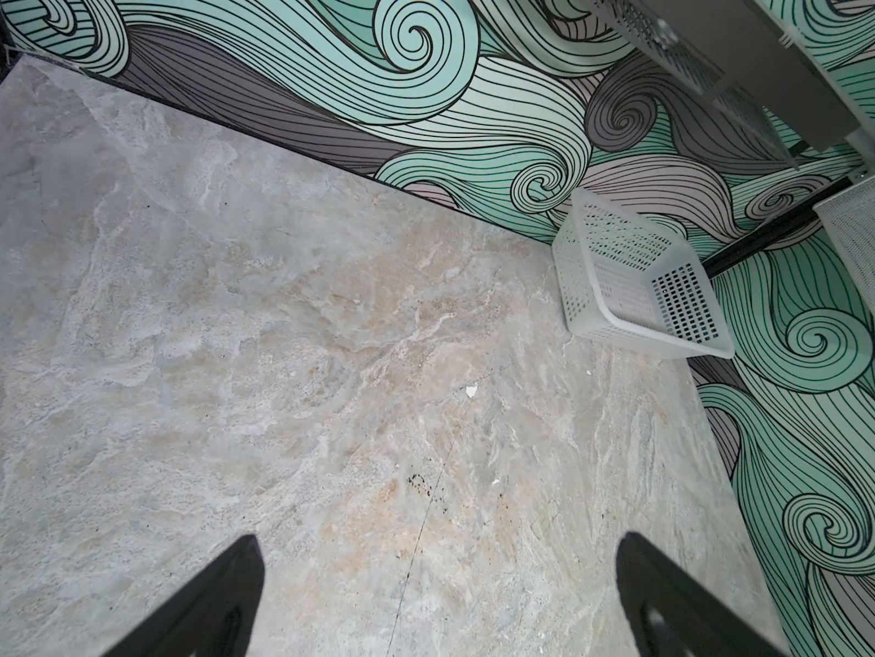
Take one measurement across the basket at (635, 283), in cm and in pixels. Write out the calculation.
True size ≈ 36.9 cm
Edge pixels: (552, 251), (724, 320)
Size in the image = √((724 - 552)² + (320 - 251)²) = 185 px
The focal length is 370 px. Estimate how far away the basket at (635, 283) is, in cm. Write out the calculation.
Distance = focal length × true size / size in the image = 370 × 36.9 / 185 = 73.8 cm
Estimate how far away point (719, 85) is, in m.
0.352
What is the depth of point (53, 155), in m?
0.382
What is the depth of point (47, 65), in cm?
41.7
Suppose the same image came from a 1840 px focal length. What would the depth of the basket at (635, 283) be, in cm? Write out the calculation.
Distance = focal length × true size / size in the image = 1840 × 36.9 / 185 = 367.0 cm
